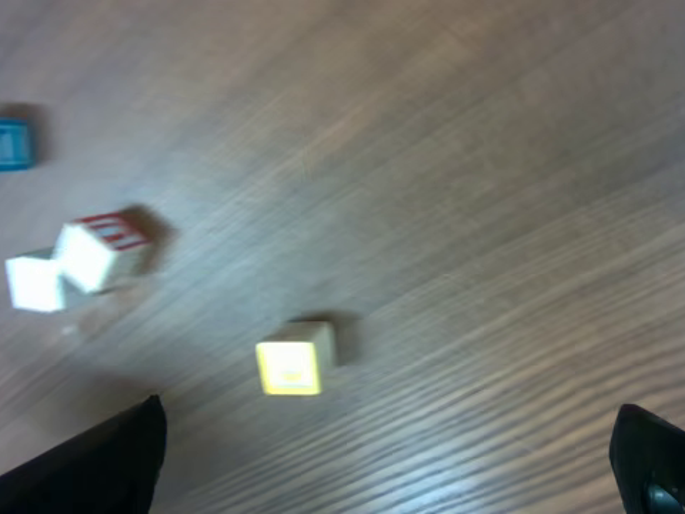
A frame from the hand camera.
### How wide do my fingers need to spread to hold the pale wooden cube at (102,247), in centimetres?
4.3 cm

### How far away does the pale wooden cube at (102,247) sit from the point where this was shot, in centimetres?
24.7 cm

